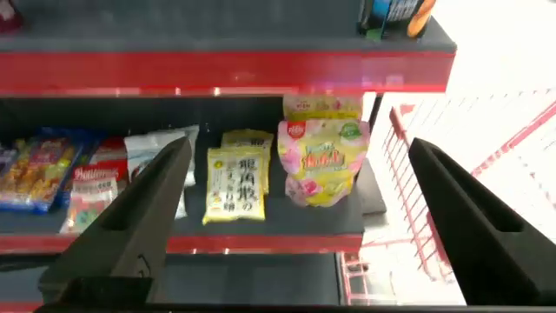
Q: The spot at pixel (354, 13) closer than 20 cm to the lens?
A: no
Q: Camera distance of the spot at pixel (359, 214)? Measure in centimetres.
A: The depth is 63.8 cm.
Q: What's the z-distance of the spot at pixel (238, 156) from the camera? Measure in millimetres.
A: The depth is 667 mm.
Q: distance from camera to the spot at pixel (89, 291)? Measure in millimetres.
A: 60 mm from the camera.
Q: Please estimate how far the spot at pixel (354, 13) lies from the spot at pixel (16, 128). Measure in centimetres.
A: I'd say 90.6 cm.
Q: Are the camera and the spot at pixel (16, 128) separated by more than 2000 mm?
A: no
